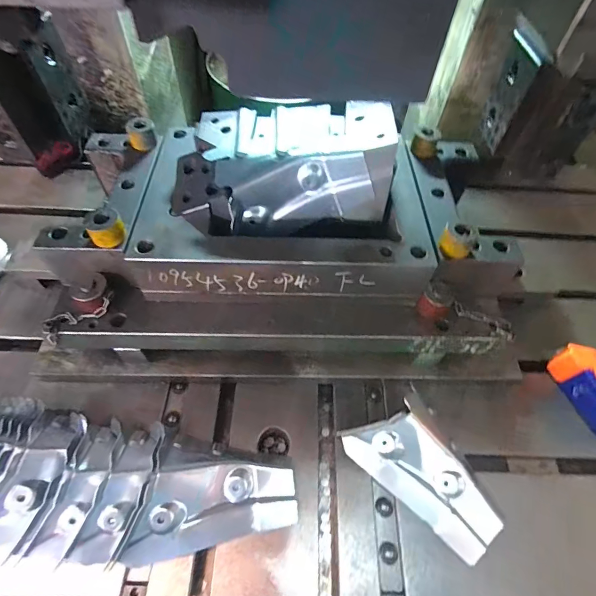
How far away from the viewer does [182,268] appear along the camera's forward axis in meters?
0.45

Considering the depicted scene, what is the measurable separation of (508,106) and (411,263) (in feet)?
0.65

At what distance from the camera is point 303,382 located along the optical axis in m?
0.56

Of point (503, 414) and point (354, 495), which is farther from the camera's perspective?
point (503, 414)

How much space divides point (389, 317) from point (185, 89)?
0.92 m

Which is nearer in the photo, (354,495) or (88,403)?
(354,495)

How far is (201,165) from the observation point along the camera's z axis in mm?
470

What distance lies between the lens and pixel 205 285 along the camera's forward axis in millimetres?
467

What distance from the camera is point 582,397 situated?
0.55 m

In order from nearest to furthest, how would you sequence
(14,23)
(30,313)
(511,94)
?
(14,23) → (511,94) → (30,313)

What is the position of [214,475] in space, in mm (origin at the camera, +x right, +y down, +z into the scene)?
(-105, 223, 458)

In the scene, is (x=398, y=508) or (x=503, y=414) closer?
(x=398, y=508)

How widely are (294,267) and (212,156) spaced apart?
0.18m

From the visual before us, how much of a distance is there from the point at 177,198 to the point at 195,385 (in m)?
0.28

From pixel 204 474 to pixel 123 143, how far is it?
1.641ft

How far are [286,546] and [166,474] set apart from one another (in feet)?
0.56

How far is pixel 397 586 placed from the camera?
1.435 ft

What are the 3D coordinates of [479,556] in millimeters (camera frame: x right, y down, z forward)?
(218, 310, 438)

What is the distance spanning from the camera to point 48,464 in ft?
1.47

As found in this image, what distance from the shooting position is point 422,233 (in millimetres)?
468

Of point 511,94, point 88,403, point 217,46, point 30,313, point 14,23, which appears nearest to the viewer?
point 14,23

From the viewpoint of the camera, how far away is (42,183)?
864mm

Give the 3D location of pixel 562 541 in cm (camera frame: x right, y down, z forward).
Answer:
(33.5, 30.9, 46.3)
